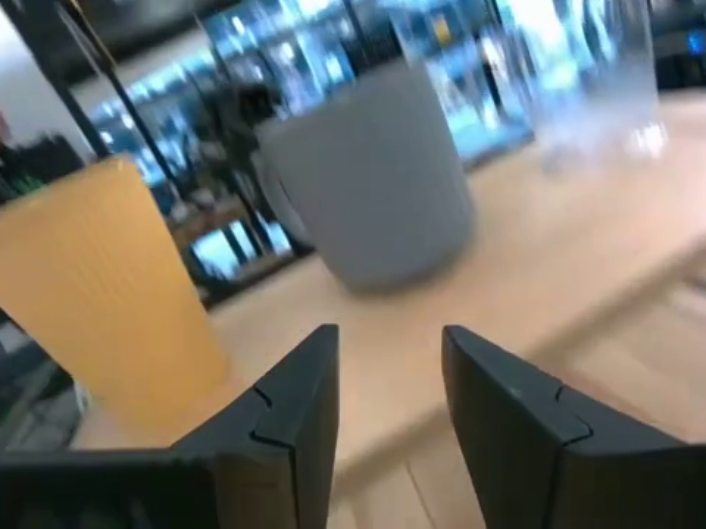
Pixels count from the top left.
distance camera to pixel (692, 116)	26 cm
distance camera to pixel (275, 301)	28 cm
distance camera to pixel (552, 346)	15 cm
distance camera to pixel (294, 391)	7 cm
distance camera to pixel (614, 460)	5 cm
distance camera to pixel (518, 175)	30 cm
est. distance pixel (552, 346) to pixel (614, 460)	11 cm
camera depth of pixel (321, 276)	29 cm
